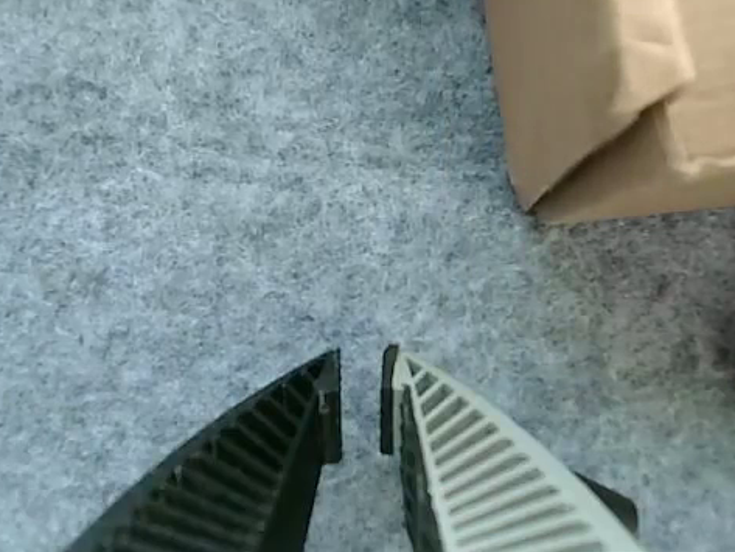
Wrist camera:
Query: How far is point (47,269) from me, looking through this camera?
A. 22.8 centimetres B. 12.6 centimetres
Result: B
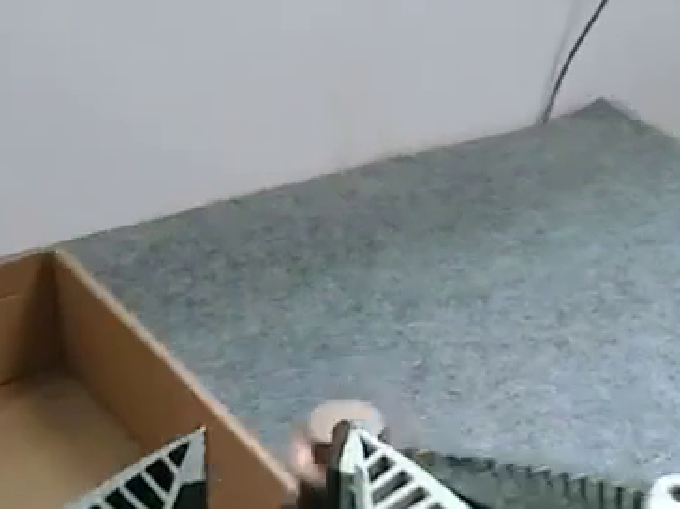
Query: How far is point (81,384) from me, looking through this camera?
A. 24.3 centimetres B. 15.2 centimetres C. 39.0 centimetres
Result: C
